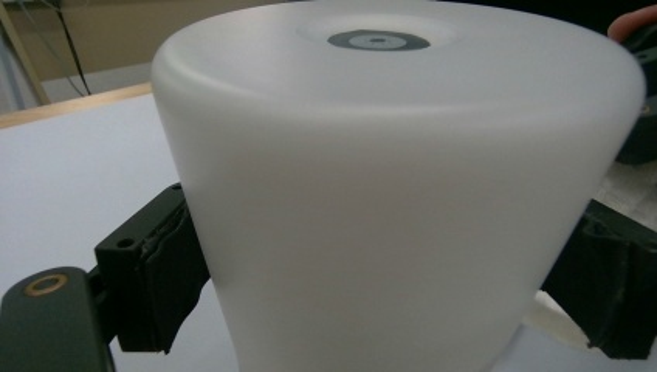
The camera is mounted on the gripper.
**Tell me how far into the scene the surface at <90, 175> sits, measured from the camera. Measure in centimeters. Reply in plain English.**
The distance between the lens and the surface at <90, 175> is 24.7 centimeters.

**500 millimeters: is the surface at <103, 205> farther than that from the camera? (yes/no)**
no

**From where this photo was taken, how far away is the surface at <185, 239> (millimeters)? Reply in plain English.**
The distance from the camera to the surface at <185, 239> is 76 millimeters.

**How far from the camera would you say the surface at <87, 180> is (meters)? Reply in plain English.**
In this image, the depth of the surface at <87, 180> is roughly 0.242 meters.

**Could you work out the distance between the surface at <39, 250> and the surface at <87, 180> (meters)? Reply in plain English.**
Measured point to point, the surface at <39, 250> and the surface at <87, 180> are 0.067 meters apart.

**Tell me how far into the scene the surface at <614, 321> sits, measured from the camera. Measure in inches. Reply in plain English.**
Relative to the camera, the surface at <614, 321> sits at a depth of 2.7 inches.

